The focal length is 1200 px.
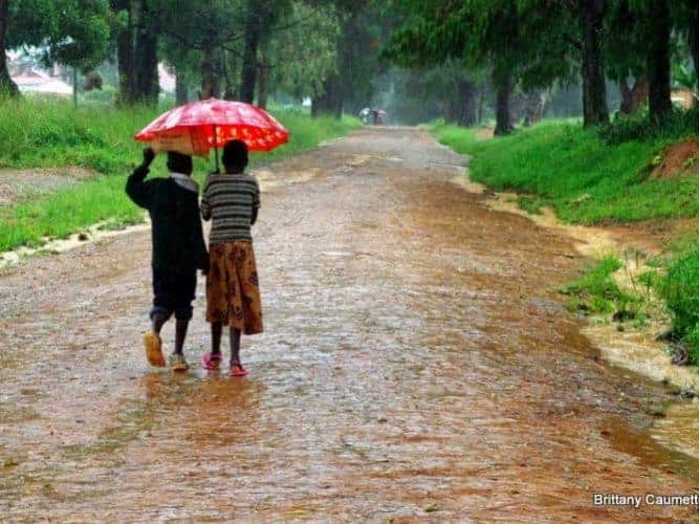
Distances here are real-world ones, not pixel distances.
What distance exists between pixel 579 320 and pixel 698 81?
42.1 ft

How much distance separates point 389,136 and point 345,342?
49516mm

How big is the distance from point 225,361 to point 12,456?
2.75m

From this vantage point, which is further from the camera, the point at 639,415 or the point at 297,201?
the point at 297,201

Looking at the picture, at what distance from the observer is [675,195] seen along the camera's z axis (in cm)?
1894

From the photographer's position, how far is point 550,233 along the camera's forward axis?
18746 millimetres

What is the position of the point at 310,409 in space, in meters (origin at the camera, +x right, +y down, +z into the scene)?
(-0.25, 0.94, 7.68)

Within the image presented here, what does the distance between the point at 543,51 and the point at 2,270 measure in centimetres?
1974

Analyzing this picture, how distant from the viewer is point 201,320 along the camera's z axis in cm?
1088

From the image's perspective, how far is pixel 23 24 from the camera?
30.9m

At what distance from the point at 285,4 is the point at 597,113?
14649mm

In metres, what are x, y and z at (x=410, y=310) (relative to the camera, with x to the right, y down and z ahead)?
(0.57, 0.46, 11.20)

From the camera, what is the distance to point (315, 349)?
9.51 meters

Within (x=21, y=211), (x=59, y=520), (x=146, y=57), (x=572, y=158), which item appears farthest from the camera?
(x=146, y=57)

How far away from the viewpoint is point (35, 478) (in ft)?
20.2

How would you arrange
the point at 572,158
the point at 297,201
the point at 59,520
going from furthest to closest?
the point at 572,158, the point at 297,201, the point at 59,520

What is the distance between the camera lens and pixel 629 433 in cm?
771

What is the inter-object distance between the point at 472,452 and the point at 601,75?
2234cm

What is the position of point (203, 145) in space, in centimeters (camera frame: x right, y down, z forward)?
(-107, -86, 881)

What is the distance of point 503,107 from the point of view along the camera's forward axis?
45.7 meters

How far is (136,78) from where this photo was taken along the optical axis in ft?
124

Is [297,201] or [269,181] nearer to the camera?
[297,201]

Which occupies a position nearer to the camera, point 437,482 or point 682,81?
point 437,482
